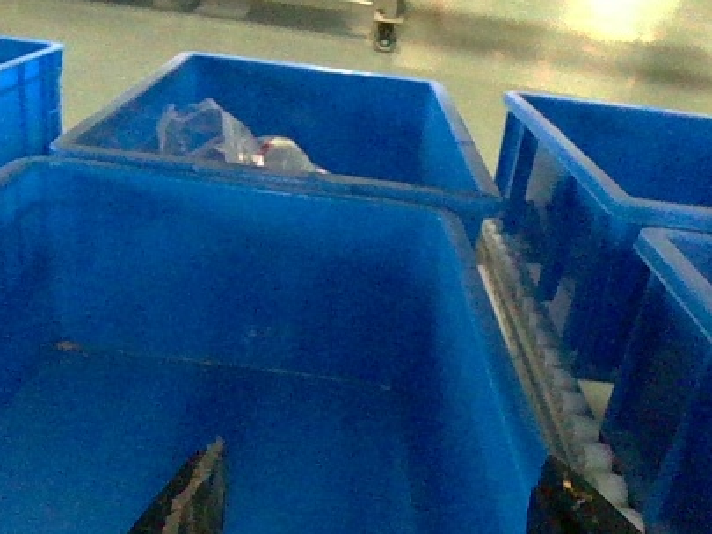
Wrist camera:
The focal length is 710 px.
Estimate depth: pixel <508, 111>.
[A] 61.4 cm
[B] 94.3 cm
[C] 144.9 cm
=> B
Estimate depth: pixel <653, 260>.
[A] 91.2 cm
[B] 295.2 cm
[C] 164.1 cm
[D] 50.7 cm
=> D
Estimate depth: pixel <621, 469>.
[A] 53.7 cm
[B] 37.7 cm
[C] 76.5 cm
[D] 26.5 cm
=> A
